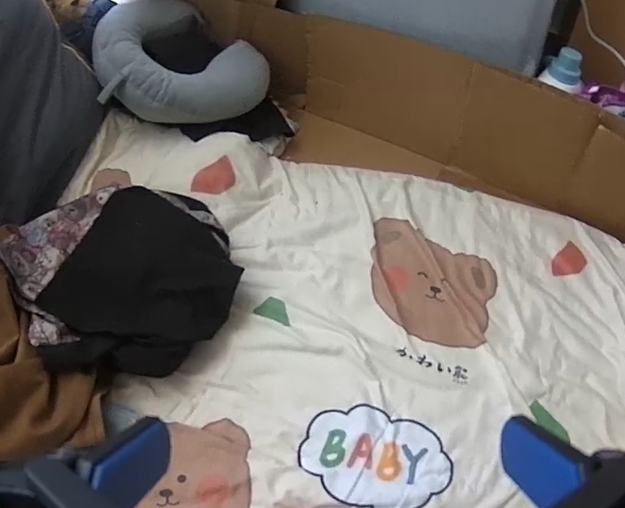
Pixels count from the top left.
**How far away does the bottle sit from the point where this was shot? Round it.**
about 73 cm

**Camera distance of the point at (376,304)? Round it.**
about 67 cm

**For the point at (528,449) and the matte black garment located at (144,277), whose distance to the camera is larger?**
the matte black garment located at (144,277)

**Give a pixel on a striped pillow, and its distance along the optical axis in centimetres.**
I can't spot any striped pillow.

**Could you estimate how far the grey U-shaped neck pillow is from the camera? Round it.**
about 83 cm

